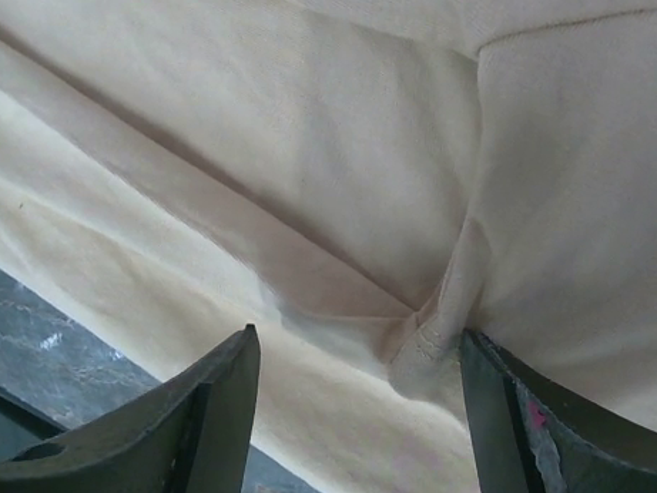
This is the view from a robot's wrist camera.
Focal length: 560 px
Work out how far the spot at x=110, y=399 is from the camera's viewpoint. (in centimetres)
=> 27.0
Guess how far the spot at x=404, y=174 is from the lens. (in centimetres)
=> 14.8
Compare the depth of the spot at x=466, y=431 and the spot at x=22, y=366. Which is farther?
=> spot at x=22, y=366
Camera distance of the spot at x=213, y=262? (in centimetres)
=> 18.1
